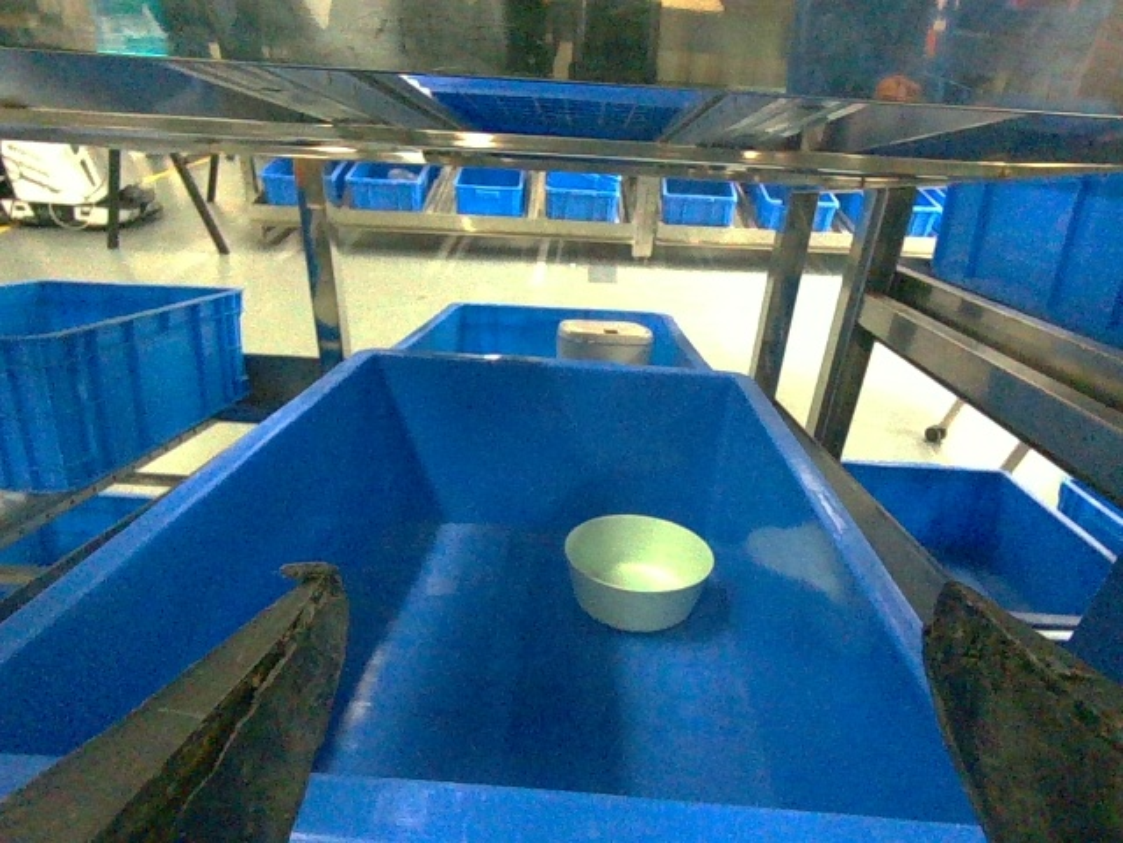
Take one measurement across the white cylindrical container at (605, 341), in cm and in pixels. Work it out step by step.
Physical size ≈ 13.0 cm
Edge pixels: (556, 339), (651, 344)
Size in the image = √((651 - 556)² + (344 - 339)²) = 95 px
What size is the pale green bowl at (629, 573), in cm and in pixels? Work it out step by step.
Physical size ≈ 11.1 cm
Edge pixels: (571, 573), (711, 573)
Size in the image = 711 - 571 = 140 px
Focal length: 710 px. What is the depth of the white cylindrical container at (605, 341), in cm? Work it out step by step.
Depth = focal length × physical size / size in the image = 710 × 13.0 / 95 = 97.2 cm
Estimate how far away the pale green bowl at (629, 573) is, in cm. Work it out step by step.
Depth = focal length × physical size / size in the image = 710 × 11.1 / 140 = 56.3 cm
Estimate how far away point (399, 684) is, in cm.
47.5
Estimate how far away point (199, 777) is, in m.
0.07
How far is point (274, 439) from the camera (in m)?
0.43
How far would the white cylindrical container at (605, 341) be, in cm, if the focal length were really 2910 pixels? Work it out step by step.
Depth = focal length × physical size / size in the image = 2910 × 13.0 / 95 = 398.2 cm
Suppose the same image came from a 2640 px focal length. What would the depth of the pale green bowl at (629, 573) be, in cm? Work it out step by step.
Depth = focal length × physical size / size in the image = 2640 × 11.1 / 140 = 209.3 cm
